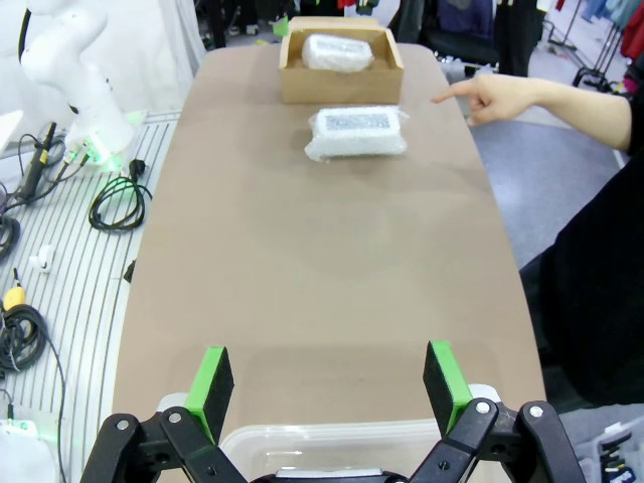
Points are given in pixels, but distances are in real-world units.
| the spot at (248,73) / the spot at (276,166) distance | 0.324m. |
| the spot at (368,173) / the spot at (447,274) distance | 0.219m. |
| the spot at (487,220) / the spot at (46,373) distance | 0.871m. |
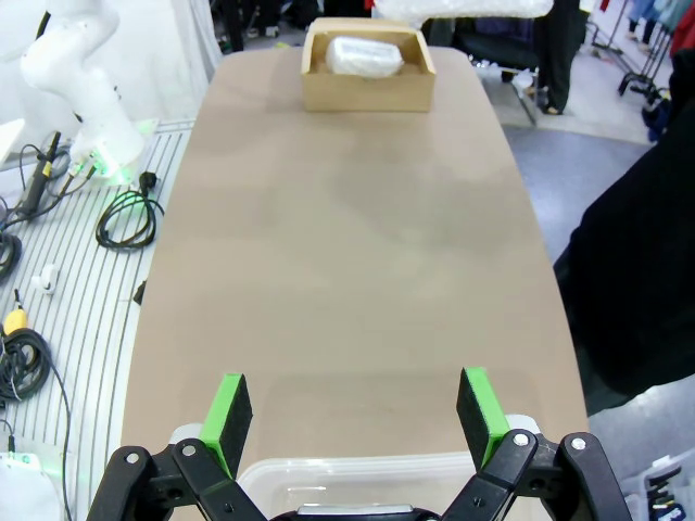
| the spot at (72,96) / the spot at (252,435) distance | 0.735m. |
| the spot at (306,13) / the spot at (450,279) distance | 2.768m. |
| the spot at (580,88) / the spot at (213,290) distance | 3.043m. |
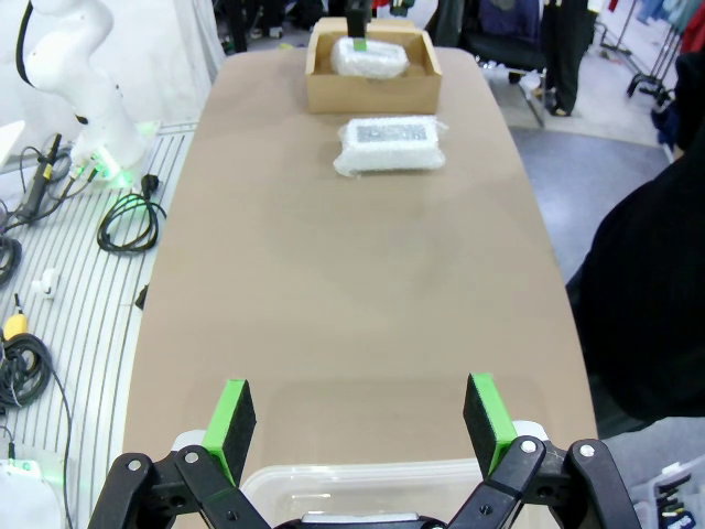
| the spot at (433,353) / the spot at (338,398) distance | 0.128m. |
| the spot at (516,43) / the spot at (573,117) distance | 0.657m. |
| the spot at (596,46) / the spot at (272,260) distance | 3.976m. |
